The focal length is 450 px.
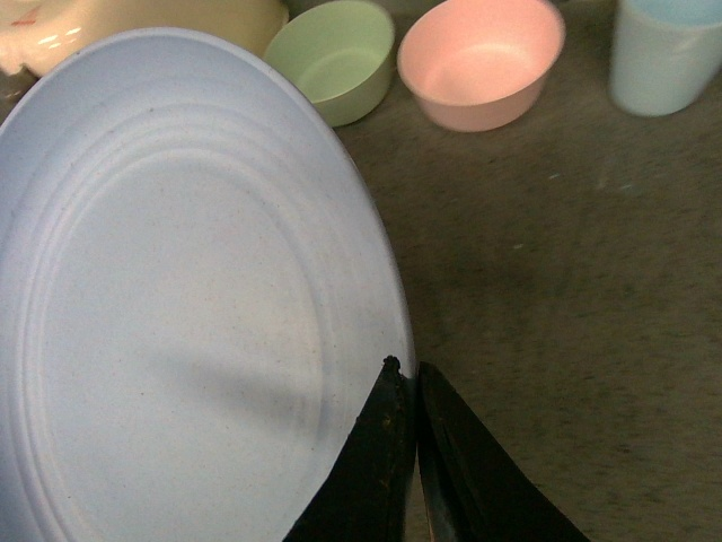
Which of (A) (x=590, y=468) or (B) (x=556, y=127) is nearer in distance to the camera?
(A) (x=590, y=468)

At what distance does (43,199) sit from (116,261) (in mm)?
47

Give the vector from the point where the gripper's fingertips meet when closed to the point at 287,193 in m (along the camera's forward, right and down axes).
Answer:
(0.028, -0.029, -0.046)

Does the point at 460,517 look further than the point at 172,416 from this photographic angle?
No

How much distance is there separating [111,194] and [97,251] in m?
0.023

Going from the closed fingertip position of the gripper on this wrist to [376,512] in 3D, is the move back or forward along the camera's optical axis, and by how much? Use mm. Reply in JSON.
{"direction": "back", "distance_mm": 40}

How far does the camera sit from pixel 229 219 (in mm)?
141

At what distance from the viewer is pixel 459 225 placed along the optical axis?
0.325 m

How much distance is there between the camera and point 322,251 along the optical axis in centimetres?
12.3

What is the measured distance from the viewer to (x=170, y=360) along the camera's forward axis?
0.493 feet

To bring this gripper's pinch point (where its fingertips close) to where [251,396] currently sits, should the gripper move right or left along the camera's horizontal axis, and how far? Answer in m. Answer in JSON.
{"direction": "left", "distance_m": 0.041}

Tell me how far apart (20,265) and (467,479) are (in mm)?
203

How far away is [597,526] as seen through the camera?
0.229m

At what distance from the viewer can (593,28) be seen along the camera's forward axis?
1.189 ft

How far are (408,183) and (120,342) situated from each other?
9.65 inches

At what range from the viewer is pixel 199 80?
13.6cm

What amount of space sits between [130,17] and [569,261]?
333 millimetres

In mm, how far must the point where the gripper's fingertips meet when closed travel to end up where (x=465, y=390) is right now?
190

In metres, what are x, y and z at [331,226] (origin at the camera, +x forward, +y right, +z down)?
(0.119, -0.008, -0.013)

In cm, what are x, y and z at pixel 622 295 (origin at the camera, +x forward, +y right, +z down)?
(27.4, 16.0, 1.2)

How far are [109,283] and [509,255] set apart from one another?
239 mm

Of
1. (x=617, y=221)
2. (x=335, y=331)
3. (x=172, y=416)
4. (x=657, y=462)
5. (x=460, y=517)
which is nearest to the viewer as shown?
(x=460, y=517)

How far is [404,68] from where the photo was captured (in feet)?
1.137

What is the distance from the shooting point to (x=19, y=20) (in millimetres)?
299

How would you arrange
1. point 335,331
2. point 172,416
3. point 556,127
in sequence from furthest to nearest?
point 556,127 > point 172,416 > point 335,331

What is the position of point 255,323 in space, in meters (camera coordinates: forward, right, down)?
(0.134, -0.032, 0.014)
